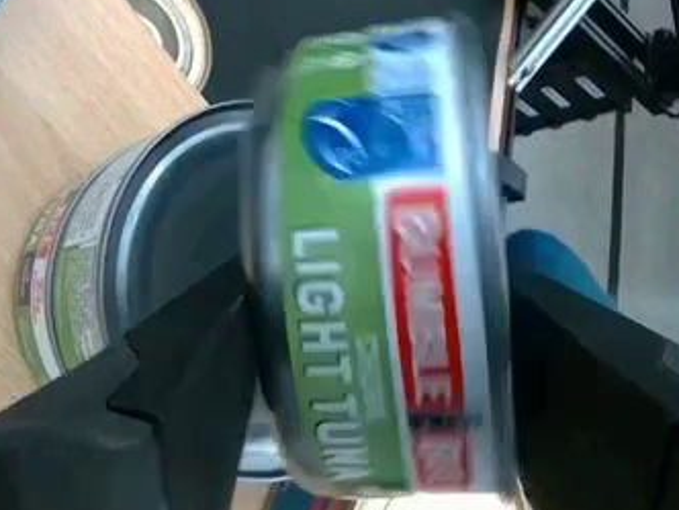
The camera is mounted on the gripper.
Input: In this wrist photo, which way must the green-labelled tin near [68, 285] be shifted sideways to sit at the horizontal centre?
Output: Right
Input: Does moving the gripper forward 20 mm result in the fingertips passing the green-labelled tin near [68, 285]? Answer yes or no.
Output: No
